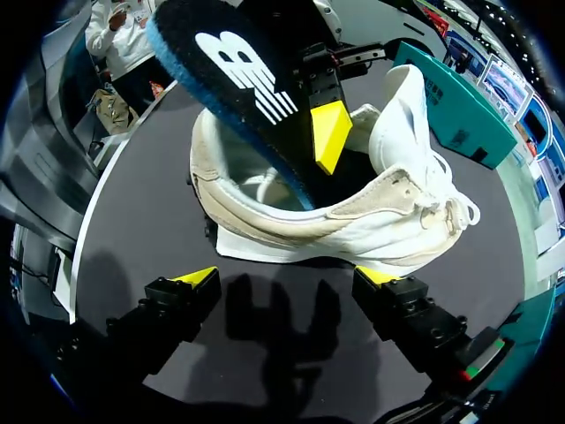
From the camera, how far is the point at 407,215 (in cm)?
9.4

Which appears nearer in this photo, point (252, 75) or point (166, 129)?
point (252, 75)

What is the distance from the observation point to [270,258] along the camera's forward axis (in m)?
0.154

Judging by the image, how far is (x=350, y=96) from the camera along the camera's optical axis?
320 millimetres

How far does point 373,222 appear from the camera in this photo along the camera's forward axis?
9.2 cm

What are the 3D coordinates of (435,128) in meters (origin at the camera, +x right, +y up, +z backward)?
(0.328, 0.164, -0.289)

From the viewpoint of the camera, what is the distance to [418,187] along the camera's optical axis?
0.082 metres

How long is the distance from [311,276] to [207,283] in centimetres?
10.0

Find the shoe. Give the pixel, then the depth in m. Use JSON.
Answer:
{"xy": [354, 222], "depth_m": 0.091}

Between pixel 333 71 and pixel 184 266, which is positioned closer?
pixel 333 71

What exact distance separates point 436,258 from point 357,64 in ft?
0.753

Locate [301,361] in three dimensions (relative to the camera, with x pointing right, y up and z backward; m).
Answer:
(0.013, -0.142, -0.122)

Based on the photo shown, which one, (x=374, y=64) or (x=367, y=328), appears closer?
(x=367, y=328)

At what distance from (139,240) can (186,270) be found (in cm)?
7.7

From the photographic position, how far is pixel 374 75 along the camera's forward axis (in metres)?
0.412

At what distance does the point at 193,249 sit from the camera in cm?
16.8

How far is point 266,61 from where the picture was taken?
69 mm

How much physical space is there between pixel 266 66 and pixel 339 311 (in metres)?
0.188
